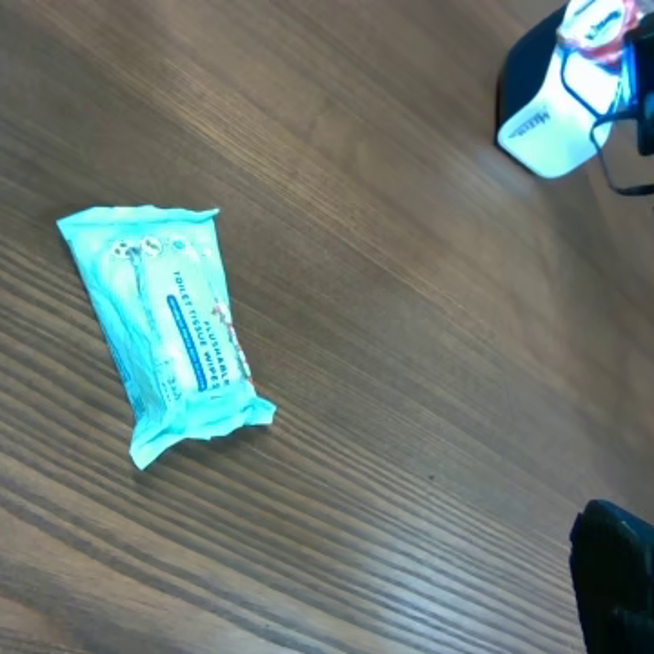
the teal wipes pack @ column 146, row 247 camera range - 0.29 meters
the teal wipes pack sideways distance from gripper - 0.06 meters to the left
